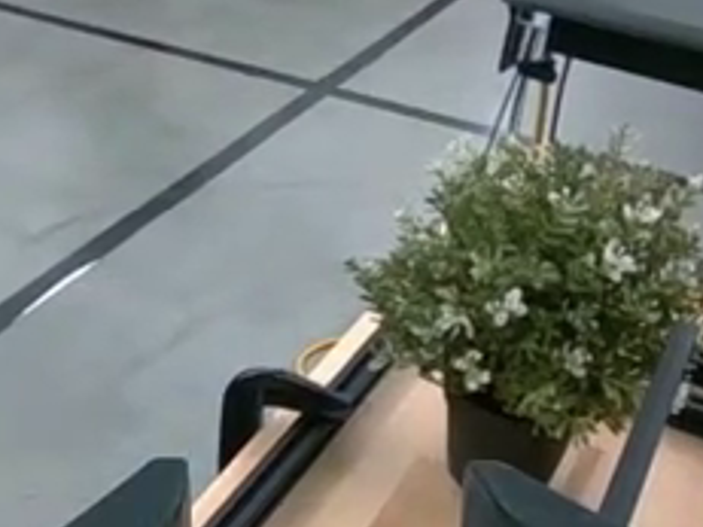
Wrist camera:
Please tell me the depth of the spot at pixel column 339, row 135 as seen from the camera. The depth is 2.9 m.
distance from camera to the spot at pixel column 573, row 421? That's 0.5 m.
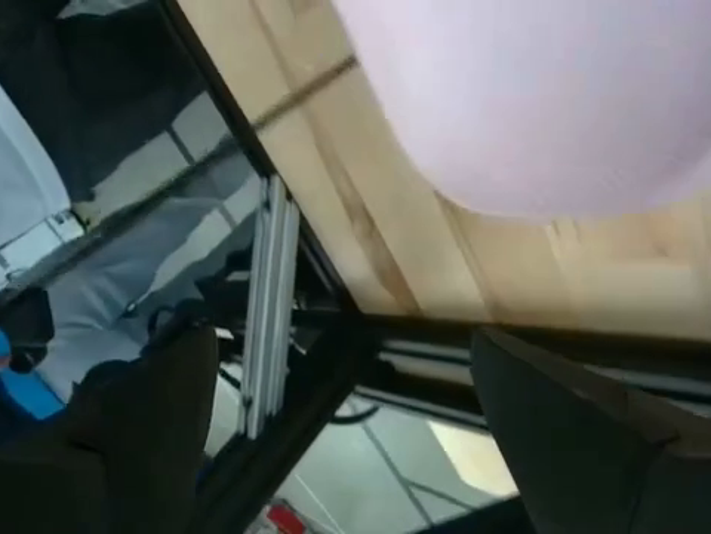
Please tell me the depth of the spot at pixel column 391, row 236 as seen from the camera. The depth is 0.3 m.
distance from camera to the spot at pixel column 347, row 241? That's 0.3 m.
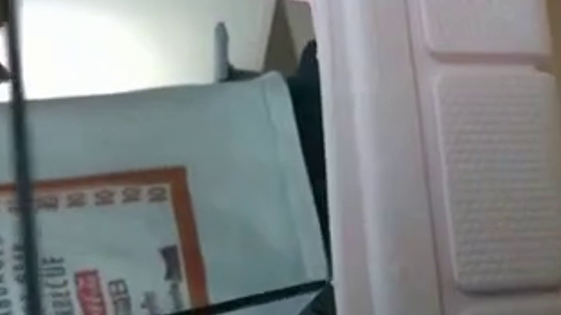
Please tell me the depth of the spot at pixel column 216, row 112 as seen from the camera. The depth is 0.8 m.
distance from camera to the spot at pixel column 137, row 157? That's 0.8 m.
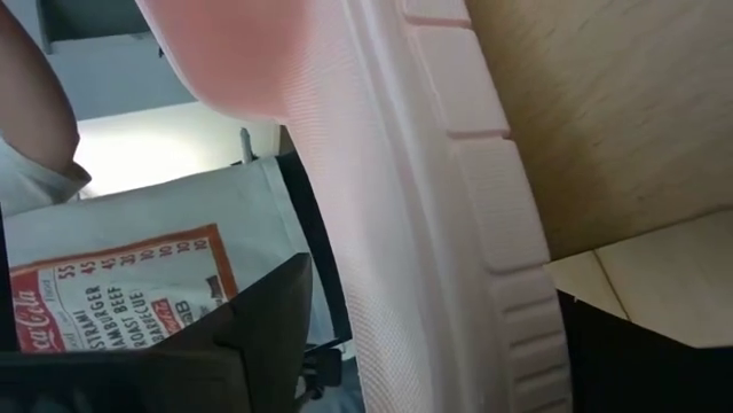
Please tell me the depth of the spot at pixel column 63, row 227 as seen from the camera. The depth is 0.6 m.
